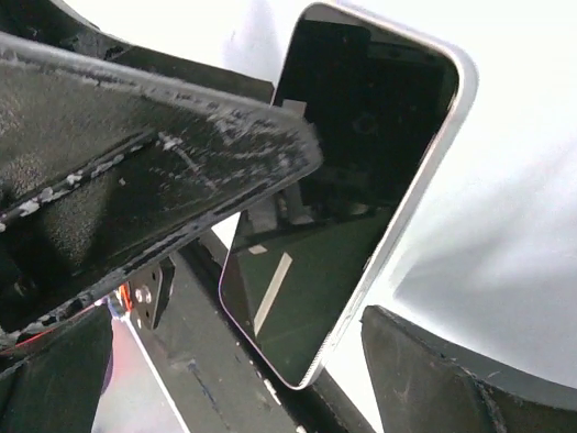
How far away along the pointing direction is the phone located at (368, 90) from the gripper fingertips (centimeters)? Something like 4.8cm.
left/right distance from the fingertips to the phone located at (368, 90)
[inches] Should be 1.7in right.
